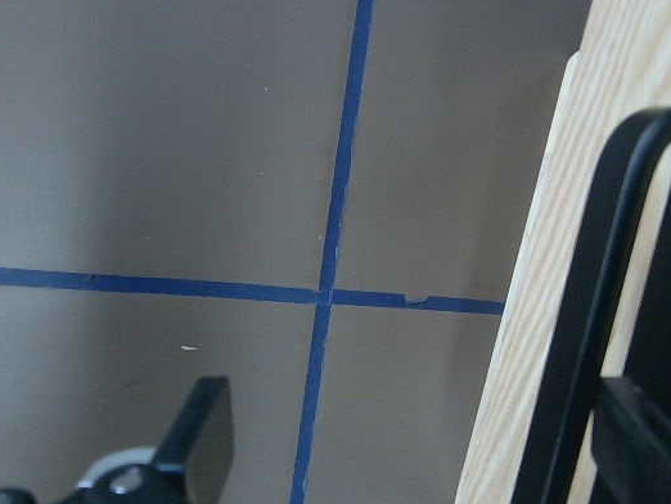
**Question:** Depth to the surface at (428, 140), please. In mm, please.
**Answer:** 377 mm.

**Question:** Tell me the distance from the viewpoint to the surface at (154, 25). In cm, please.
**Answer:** 33.3 cm.

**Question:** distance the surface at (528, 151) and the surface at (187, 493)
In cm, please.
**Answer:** 34.0 cm.

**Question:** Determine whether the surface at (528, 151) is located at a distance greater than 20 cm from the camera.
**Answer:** Yes.

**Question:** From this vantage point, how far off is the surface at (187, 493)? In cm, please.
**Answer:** 11.1 cm.

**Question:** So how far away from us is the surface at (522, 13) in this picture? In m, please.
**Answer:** 0.372 m.

